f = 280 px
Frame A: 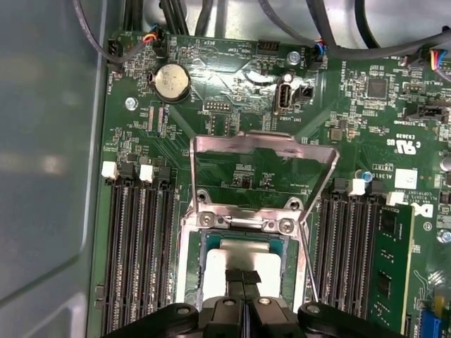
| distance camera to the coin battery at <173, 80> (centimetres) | 16 |
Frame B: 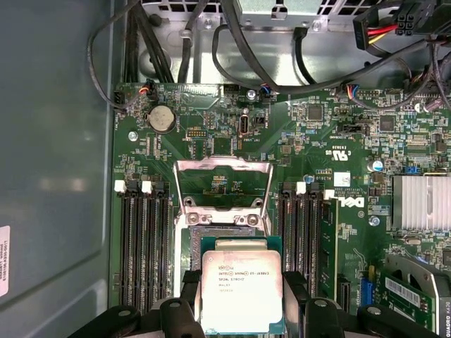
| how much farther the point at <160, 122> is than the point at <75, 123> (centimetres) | 5 |
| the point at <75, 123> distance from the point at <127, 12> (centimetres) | 12 |
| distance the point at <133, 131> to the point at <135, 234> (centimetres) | 8 |
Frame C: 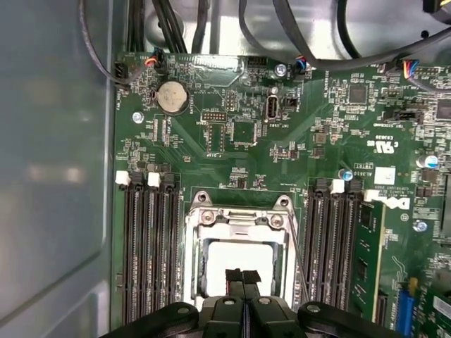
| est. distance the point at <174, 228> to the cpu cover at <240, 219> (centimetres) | 5 |
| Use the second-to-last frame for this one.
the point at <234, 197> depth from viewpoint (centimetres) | 22 |
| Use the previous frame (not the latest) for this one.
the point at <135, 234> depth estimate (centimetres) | 22 |
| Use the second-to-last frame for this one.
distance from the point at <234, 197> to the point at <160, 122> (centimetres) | 8 |
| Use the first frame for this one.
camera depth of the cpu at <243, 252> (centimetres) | 16 |
